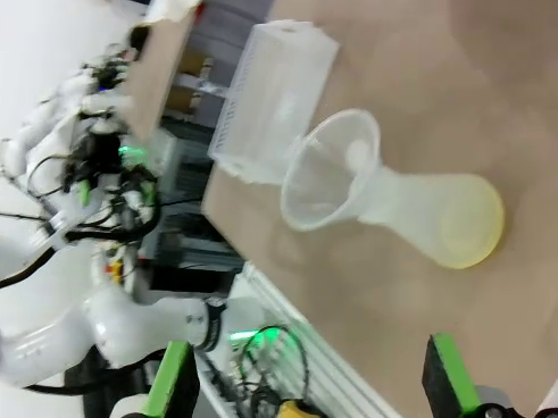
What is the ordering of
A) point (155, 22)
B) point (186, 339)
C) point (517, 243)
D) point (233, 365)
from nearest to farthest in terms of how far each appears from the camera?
point (517, 243)
point (186, 339)
point (233, 365)
point (155, 22)

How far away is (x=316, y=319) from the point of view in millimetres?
606

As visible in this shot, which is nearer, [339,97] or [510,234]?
[510,234]

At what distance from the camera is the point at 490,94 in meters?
0.427

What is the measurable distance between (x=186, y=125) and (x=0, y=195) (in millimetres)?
2236

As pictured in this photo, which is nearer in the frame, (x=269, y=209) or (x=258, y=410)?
(x=269, y=209)

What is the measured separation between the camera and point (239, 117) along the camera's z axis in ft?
2.793

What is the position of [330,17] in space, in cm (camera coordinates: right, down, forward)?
(9.3, -36.3, 72.0)

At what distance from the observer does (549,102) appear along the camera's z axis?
36.2 centimetres

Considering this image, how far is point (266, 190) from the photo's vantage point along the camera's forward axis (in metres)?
0.789

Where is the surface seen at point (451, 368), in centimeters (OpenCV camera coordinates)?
(4.9, 4.5, 10.5)

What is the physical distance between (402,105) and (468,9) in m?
0.165

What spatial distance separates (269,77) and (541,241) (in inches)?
25.21

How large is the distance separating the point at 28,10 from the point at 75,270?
2.254 meters

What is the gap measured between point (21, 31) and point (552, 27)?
370.9 cm

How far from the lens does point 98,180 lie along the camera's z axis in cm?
59.0

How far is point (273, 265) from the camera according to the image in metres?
0.726

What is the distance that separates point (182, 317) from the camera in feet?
2.742

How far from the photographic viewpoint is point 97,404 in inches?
87.09

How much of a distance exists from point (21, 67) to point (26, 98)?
277 mm

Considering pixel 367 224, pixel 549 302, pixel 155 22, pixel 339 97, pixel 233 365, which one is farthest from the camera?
pixel 155 22

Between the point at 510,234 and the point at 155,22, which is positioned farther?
the point at 155,22

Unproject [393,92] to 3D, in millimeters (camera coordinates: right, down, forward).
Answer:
(162, -168, 558)
